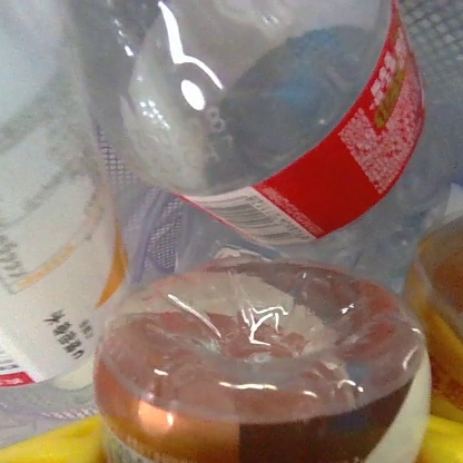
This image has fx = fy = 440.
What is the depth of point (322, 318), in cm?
7.8
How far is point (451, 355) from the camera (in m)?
0.080
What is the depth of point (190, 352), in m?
0.070
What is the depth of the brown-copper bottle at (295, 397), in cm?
7.0
